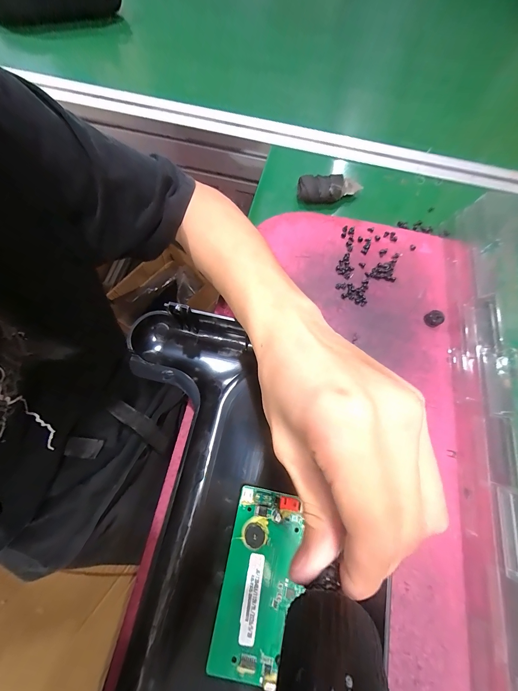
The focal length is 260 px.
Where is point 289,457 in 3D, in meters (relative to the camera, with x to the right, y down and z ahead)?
(0.014, 0.054, 0.126)

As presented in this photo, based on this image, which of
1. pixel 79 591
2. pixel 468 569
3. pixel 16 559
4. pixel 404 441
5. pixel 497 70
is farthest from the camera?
pixel 497 70

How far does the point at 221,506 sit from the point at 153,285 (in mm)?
940

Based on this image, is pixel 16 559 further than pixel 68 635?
No

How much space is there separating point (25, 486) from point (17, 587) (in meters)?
0.307

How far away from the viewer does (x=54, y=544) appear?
12.83 inches

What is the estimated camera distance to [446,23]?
0.271 m

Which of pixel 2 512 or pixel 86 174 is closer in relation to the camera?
pixel 86 174

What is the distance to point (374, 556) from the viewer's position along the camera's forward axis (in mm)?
88

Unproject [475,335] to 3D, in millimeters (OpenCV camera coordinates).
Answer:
(194, -9, 236)

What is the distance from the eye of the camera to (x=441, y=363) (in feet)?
0.799

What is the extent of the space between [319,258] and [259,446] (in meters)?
0.194

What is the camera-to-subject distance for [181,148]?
38.1 centimetres

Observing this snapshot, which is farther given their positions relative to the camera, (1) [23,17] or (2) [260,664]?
(1) [23,17]

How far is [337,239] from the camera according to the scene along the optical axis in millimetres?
282

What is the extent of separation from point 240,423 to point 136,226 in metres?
0.197

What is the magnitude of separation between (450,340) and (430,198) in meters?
0.178

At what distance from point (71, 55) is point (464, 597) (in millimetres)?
844

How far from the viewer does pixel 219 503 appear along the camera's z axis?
198 millimetres

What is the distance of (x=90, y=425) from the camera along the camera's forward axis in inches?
13.30

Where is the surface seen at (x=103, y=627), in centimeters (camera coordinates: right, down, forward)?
(-25.4, 46.1, 43.0)

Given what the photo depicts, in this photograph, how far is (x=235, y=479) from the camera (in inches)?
8.02

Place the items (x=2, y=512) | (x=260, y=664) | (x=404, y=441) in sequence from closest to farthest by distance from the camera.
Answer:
(x=404, y=441), (x=260, y=664), (x=2, y=512)
